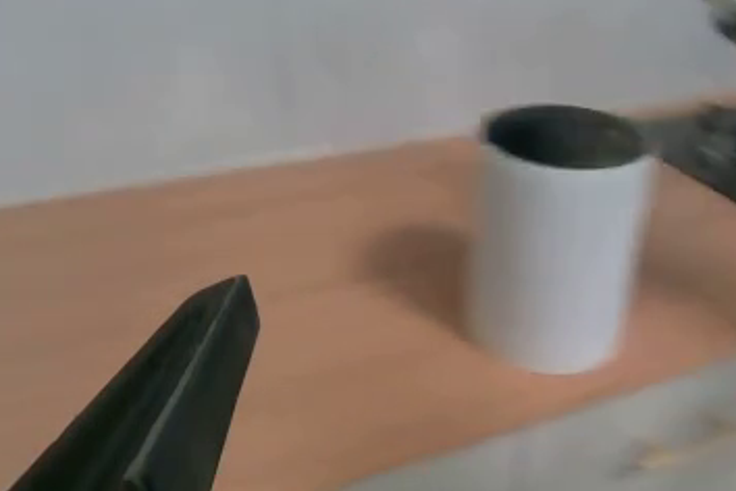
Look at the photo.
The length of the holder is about 0.235 metres.
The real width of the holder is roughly 0.135 metres.
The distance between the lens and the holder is 0.534 metres.
